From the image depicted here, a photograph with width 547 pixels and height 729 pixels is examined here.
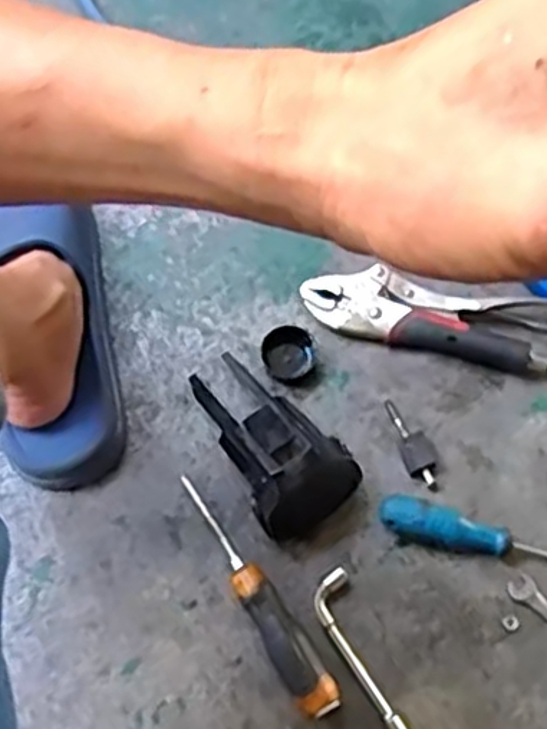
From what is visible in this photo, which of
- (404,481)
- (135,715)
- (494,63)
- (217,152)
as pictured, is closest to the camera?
(494,63)

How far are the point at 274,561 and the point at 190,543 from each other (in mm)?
64

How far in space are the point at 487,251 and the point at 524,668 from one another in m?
0.527

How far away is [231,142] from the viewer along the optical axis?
204 mm

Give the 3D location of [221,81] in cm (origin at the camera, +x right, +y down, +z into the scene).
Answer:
(-1.2, -6.7, 20.7)

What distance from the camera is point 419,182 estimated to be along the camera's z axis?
0.602 feet

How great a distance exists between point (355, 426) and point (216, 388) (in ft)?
0.377

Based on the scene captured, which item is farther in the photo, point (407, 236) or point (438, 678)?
point (438, 678)

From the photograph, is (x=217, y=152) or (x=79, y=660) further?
(x=79, y=660)

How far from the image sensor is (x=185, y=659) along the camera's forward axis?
2.069 ft

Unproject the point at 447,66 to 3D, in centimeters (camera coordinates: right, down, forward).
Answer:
(3.7, -6.3, 18.4)

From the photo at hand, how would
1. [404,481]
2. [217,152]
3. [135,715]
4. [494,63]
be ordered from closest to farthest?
[494,63]
[217,152]
[135,715]
[404,481]

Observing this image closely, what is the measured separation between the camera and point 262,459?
2.049 feet

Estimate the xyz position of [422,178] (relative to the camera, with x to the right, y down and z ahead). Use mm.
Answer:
(31, -39, 183)

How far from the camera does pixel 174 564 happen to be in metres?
0.654

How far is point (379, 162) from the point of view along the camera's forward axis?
189 mm

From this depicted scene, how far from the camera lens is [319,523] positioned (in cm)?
66.8

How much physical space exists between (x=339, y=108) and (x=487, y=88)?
3.5cm

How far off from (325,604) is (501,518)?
0.151 m

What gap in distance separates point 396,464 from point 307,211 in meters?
0.497

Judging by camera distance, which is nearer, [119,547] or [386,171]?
[386,171]

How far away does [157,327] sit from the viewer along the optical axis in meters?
0.726

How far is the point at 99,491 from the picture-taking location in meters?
0.679
